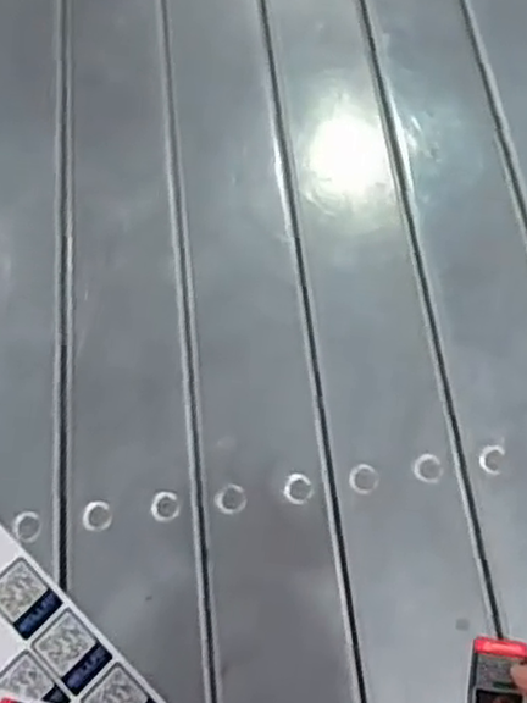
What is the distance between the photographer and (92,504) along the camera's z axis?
2.284 feet

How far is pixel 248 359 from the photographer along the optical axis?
0.743 m

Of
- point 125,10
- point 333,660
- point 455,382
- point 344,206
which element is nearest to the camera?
point 333,660

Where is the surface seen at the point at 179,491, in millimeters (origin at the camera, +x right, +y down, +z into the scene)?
(-61, 104, 696)

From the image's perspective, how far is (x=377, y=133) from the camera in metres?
0.837

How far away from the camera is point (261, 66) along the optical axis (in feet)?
2.929

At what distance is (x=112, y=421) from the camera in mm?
727

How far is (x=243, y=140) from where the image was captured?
85.4 centimetres

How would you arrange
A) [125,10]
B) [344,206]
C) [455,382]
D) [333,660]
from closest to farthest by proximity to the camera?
[333,660]
[455,382]
[344,206]
[125,10]

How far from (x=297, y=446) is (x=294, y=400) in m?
0.037

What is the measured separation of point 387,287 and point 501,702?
32.7 centimetres

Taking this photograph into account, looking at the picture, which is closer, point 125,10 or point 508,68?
point 508,68

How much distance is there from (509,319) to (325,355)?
156 mm

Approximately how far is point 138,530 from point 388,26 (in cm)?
55.3

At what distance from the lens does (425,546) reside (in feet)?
2.171

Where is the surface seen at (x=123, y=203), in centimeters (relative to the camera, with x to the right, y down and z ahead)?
(-12.5, -13.5, 83.1)

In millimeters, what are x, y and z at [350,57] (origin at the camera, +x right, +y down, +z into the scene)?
(87, -291, 886)

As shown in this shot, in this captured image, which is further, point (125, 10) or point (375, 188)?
point (125, 10)

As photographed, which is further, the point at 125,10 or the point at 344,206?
the point at 125,10

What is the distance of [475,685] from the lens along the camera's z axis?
1.997ft

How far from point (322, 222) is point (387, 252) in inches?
2.59

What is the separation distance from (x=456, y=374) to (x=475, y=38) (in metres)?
0.371

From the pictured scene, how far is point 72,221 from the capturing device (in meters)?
0.825
